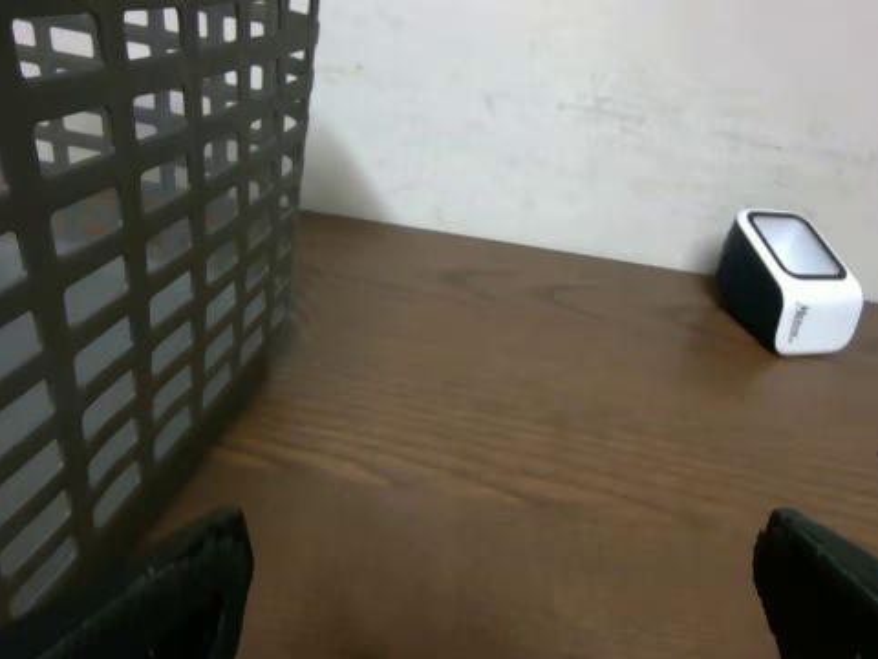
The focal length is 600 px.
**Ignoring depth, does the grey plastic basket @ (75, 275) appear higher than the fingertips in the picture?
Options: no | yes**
yes

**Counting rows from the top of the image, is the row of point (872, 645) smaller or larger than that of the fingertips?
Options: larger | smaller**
larger

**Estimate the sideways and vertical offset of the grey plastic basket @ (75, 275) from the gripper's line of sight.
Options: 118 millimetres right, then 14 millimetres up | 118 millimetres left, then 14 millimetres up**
118 millimetres left, then 14 millimetres up

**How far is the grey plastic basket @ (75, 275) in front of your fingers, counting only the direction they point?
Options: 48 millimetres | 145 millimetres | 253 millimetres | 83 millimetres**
83 millimetres

